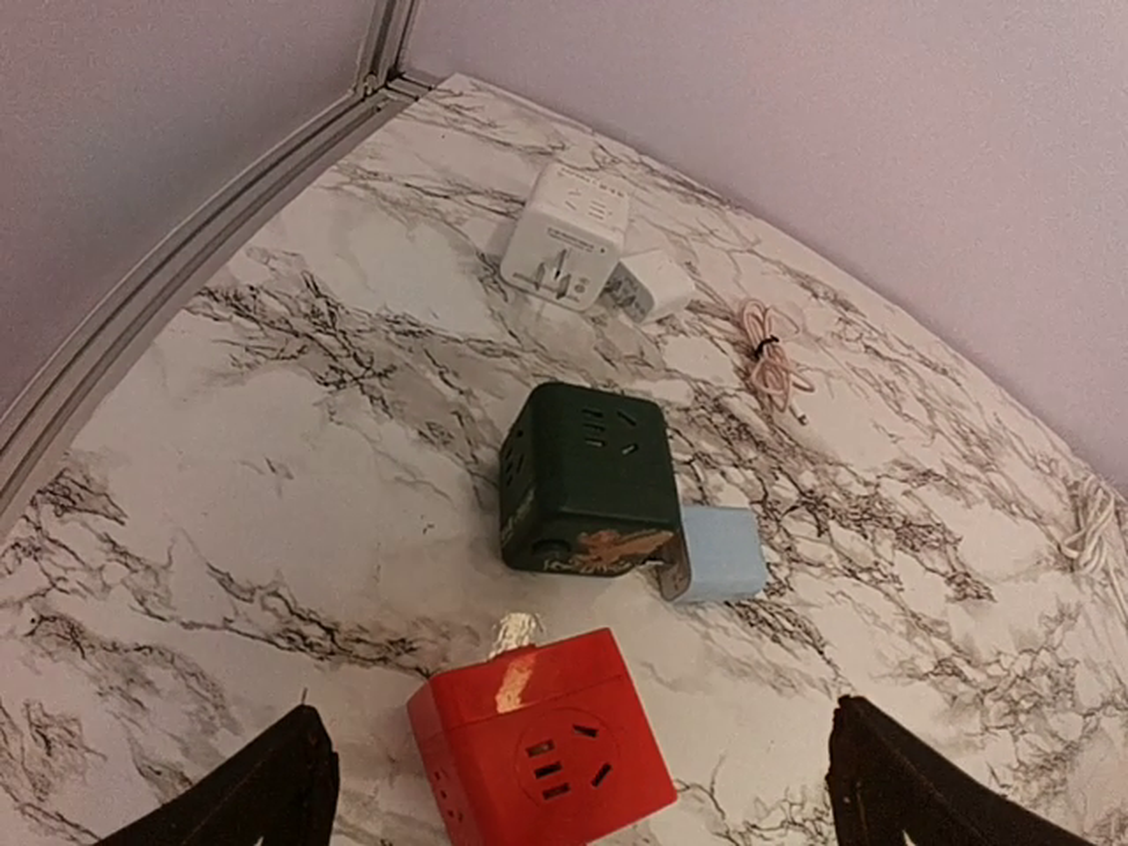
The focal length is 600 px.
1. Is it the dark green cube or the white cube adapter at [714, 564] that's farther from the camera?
The white cube adapter is the more distant one.
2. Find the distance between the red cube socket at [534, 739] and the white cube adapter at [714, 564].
I'd say 0.123 meters.
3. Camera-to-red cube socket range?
I'd estimate 0.147 meters.
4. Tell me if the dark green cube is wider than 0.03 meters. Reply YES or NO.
YES
